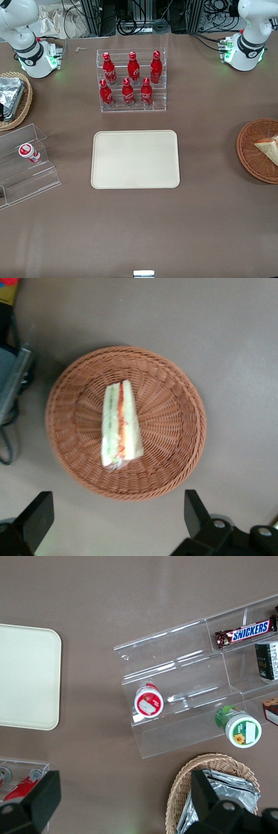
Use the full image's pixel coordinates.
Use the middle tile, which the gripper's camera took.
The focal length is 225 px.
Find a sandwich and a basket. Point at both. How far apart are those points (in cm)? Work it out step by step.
Sandwich: at (120, 426), depth ≈ 35.8 cm
Basket: at (183, 452), depth ≈ 43.1 cm
Offset across the image ≈ 12.4 cm
Depth offset = 43.1 - 35.8 = 7.3 cm
Distance = sqrt(offset across the image^2 + depth offset^2) = sqrt(12.4^2 + 7.3^2) = 14.4 cm
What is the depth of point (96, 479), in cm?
45.7
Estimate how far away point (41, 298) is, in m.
0.403
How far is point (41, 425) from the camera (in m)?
0.476
